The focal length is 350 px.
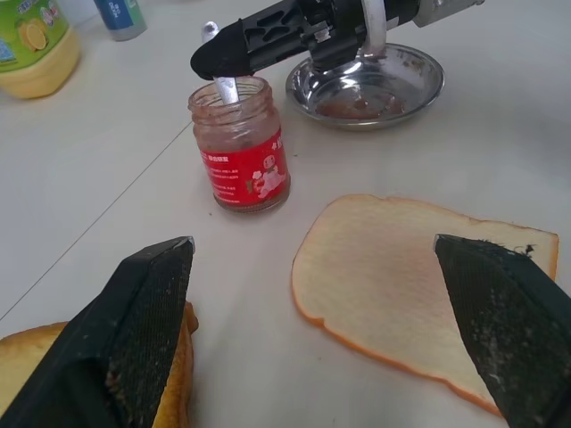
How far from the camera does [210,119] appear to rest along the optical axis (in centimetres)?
20.0

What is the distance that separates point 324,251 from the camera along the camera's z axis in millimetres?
215

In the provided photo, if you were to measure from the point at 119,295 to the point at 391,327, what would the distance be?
0.15 metres

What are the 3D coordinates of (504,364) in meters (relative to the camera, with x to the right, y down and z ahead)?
(0.045, 0.030, 0.071)

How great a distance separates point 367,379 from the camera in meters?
0.17

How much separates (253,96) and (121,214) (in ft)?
0.49

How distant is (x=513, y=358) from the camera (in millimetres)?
68

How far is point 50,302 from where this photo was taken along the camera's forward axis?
0.756 ft

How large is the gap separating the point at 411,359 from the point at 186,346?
111 millimetres

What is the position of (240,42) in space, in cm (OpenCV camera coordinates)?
(-2.7, -10.6, 20.9)

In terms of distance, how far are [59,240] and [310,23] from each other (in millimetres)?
240

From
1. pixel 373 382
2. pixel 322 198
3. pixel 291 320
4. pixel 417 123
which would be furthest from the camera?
pixel 417 123

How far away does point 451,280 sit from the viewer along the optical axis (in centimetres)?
9.3

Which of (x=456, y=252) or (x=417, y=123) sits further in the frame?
(x=417, y=123)

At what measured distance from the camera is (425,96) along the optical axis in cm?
29.9

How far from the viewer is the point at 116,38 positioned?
0.55 meters

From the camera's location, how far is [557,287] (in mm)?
65

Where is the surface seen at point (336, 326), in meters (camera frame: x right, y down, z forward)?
(0.026, 0.057, 0.184)

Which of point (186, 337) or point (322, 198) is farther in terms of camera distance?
point (322, 198)

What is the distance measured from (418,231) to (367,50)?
0.12 metres

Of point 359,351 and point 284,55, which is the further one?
point 284,55

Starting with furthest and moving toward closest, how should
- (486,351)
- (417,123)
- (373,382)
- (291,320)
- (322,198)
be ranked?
(417,123) > (322,198) > (291,320) > (373,382) > (486,351)

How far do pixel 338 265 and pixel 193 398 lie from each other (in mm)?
105
